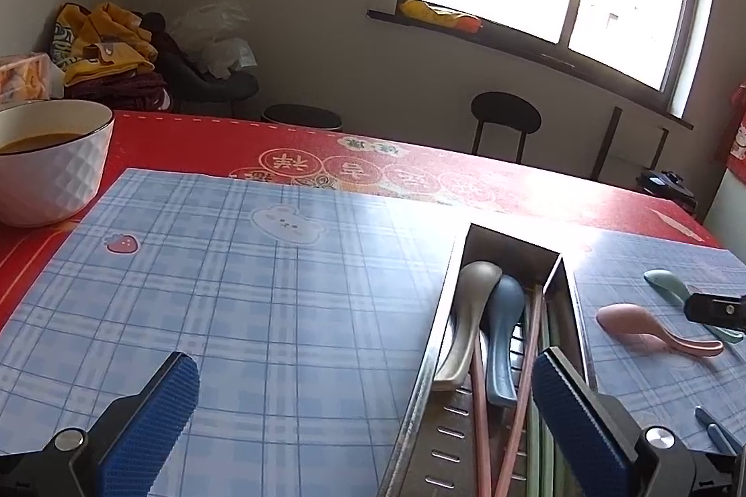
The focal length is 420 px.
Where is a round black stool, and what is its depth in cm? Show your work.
Position in the image: (288, 113)
Endpoints: (265, 111), (341, 121)
Size in the image = √((341 − 265)² + (121 − 111)²) = 77 px
Real size ≈ 22.3 cm
Distance = focal length × real size / size in the image = 420 × 22.3 / 77 = 121.6 cm
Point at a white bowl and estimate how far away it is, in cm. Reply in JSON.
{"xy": [30, 189], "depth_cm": 22.9}
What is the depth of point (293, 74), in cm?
119.2
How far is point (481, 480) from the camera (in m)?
0.165
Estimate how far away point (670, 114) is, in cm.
139.8
